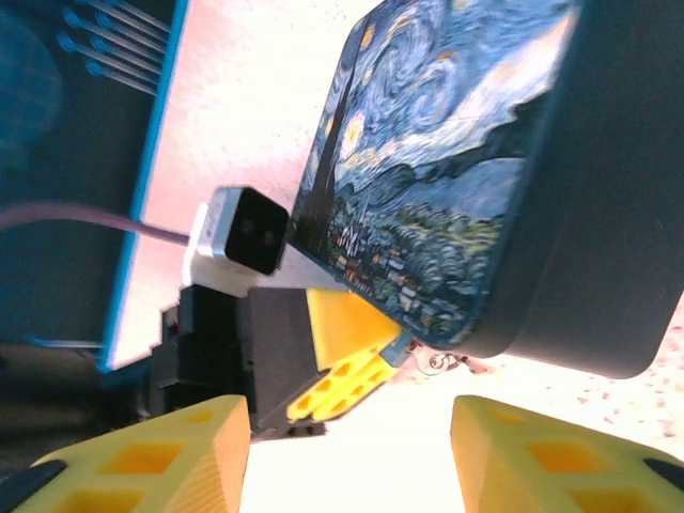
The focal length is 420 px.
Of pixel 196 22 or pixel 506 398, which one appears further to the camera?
pixel 196 22

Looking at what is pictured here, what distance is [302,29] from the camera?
15.82 inches

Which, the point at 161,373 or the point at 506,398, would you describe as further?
the point at 506,398

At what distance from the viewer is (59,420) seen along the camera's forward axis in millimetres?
188

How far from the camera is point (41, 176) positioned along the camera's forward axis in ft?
1.988

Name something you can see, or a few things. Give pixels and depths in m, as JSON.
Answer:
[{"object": "swirly blue-and-yellow tin", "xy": [449, 160], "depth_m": 0.116}, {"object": "small bluish-grey padlock", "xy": [398, 348], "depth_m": 0.171}]

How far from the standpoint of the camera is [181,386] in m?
0.175

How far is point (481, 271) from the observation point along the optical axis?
9.6 centimetres

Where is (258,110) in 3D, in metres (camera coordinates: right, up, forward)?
(-0.089, 0.157, 0.436)

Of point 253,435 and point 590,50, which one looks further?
point 253,435

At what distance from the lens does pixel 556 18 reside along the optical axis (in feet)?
0.307

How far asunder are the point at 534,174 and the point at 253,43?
45.9 centimetres

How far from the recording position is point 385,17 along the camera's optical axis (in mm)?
187

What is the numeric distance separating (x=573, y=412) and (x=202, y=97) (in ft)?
1.764

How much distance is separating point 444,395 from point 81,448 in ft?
0.659

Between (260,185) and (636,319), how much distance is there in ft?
1.130

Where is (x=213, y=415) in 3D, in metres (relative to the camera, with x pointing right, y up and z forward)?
(-0.025, -0.030, 0.080)

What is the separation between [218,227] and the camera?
216mm
